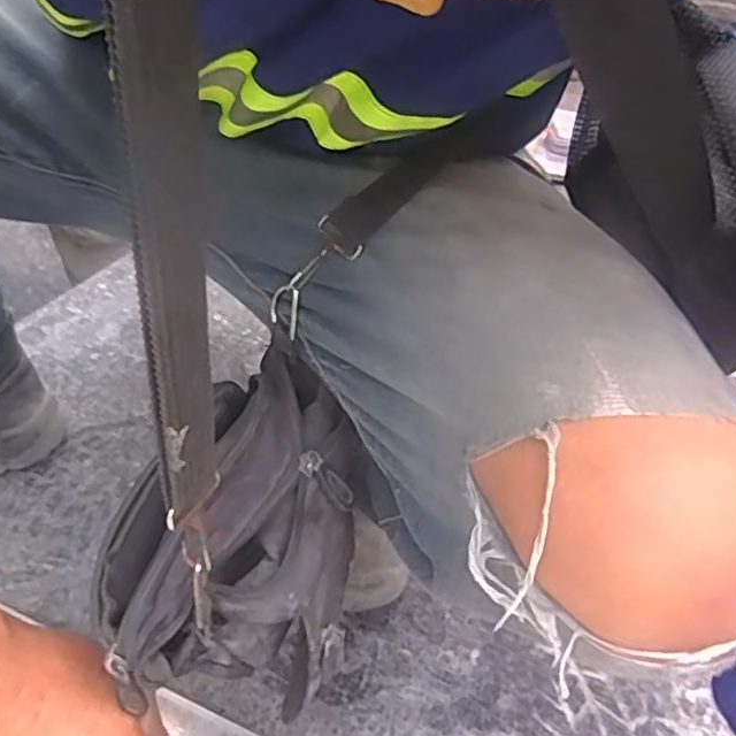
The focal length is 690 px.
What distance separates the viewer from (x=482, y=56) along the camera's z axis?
0.26 meters

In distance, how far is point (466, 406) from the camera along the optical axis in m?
0.27

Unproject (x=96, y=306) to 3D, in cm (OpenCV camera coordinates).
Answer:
(-34.3, -7.8, 86.4)

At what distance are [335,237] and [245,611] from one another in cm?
18.2

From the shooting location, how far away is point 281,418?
13.60 inches

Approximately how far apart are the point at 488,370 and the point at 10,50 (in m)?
0.31

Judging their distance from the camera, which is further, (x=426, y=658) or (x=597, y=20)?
(x=426, y=658)

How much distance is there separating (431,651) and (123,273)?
0.64 m

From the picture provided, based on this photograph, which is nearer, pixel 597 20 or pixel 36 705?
pixel 597 20

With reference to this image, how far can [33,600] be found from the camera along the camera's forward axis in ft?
1.76

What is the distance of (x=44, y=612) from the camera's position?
0.53 metres

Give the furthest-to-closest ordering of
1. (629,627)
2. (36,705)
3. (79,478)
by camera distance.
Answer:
(79,478)
(36,705)
(629,627)

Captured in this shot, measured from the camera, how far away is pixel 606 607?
22.9 cm

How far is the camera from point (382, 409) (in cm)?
31.0

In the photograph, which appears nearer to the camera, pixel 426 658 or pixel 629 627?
pixel 629 627

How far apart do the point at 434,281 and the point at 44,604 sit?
421 millimetres

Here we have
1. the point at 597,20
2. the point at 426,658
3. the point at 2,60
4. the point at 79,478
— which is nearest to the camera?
the point at 597,20

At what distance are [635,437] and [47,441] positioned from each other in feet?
1.86

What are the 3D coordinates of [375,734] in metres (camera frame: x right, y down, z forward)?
(0.005, 0.250, 0.485)

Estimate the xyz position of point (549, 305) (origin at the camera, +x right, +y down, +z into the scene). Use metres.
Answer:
(0.073, -0.025, 0.278)

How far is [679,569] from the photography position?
0.22 meters

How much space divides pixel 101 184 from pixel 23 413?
1.020 ft

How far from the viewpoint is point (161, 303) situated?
0.652ft
